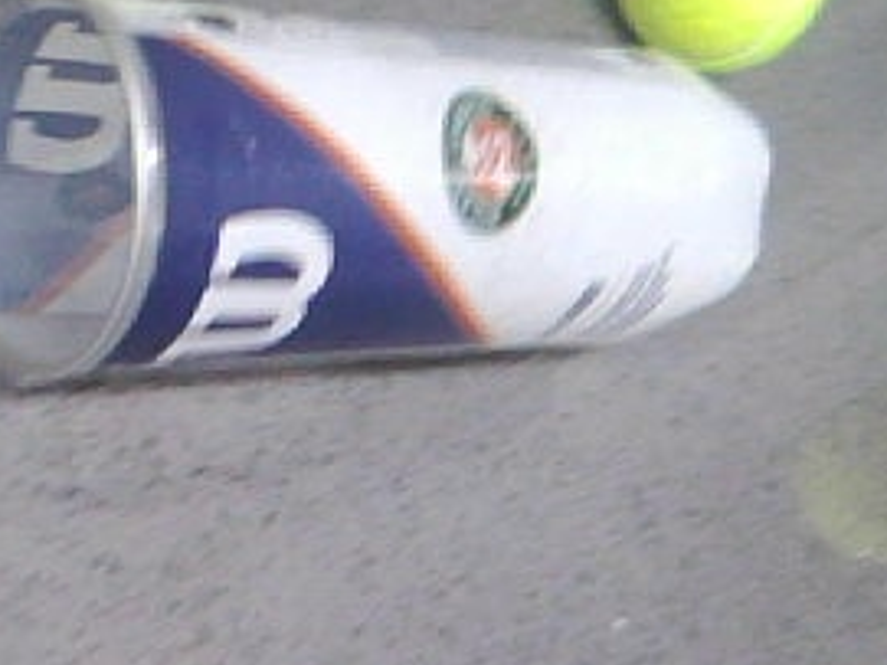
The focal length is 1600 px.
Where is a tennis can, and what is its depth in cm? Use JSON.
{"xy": [168, 181], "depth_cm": 28.0}
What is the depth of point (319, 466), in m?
0.374
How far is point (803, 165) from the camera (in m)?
0.567
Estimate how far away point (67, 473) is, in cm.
33.2
